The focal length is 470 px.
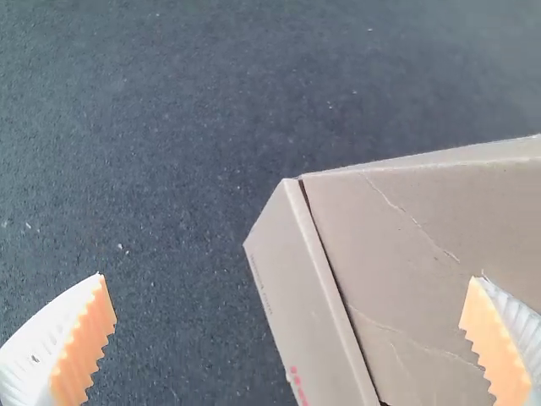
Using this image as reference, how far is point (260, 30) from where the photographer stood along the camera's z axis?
0.324 m

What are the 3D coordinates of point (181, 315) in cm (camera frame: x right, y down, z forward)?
(-5.8, 5.4, 23.5)

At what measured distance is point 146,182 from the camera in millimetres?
256

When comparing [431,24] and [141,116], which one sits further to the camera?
[431,24]

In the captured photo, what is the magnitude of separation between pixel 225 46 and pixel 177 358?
21.1 cm

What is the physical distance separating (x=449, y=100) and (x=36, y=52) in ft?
1.065

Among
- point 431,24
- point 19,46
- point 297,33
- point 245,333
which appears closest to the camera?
point 245,333

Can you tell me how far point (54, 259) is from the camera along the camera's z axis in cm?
22.3

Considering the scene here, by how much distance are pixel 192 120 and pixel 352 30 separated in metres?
0.161

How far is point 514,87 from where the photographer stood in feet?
1.301

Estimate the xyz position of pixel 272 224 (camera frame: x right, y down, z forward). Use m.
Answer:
(-0.008, 0.006, 0.207)

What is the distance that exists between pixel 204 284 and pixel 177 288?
0.015 metres

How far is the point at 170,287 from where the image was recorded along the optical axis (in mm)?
238

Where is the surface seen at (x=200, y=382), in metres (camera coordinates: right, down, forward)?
(-0.047, 0.089, 0.224)

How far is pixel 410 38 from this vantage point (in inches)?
14.64

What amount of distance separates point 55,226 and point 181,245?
75 mm

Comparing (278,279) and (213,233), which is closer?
(278,279)

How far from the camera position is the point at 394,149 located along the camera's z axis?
0.317 m

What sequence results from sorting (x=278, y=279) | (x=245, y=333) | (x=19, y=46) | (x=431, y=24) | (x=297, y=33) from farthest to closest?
(x=431, y=24), (x=297, y=33), (x=19, y=46), (x=245, y=333), (x=278, y=279)

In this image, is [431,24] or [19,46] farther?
[431,24]

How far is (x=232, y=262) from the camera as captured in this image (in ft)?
0.833

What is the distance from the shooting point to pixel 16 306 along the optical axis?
20.6 cm

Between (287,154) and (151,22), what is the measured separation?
14.3 cm
